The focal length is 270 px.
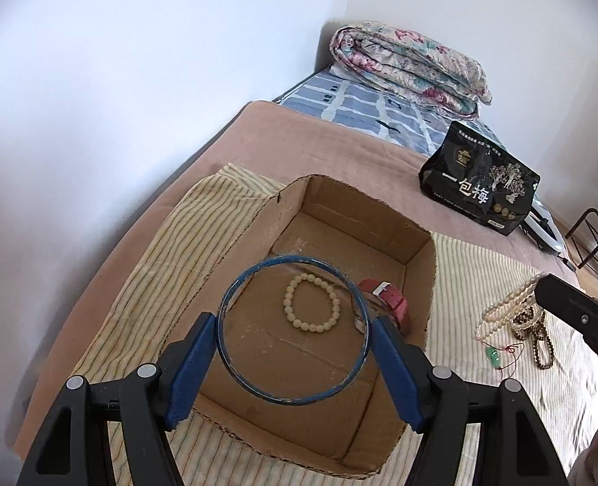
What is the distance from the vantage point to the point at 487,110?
119.4cm

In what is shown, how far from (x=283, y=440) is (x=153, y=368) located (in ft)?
0.512

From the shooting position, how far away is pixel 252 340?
22.3 cm

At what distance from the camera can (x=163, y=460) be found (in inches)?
1.50

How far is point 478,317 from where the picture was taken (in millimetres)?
289

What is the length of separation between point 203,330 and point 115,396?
0.151 ft

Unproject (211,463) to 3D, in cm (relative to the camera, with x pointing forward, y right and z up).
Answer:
(14.8, -6.8, -17.4)

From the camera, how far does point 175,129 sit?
0.331 m

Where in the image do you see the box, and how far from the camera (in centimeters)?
(430, 288), 23.1 centimeters

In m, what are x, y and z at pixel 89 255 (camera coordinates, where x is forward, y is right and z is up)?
(0.241, -0.243, -0.013)

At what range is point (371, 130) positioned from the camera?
0.608 metres

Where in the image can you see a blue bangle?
(294, 330)

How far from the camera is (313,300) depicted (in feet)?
0.857

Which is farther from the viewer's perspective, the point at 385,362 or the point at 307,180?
the point at 307,180

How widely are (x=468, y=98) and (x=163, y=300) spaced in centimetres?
127.0

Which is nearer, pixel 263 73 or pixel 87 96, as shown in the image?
pixel 87 96

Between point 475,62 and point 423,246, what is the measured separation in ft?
3.601

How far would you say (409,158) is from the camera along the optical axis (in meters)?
0.528

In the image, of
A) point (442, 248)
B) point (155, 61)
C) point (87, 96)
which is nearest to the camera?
point (87, 96)
